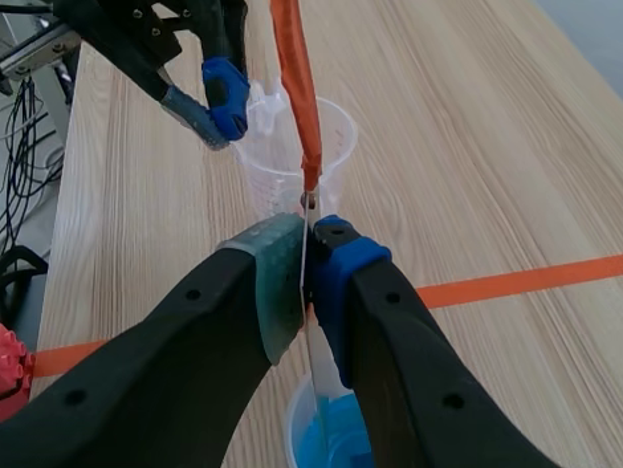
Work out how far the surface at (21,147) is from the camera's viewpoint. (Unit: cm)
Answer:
~135.4 cm
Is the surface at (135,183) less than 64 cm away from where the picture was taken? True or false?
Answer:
true
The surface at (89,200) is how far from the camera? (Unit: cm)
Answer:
~47.2 cm
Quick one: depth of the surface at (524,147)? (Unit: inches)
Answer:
~20.2 in
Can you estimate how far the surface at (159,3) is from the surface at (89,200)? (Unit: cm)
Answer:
~27.3 cm
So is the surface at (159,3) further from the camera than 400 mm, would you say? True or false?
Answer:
false
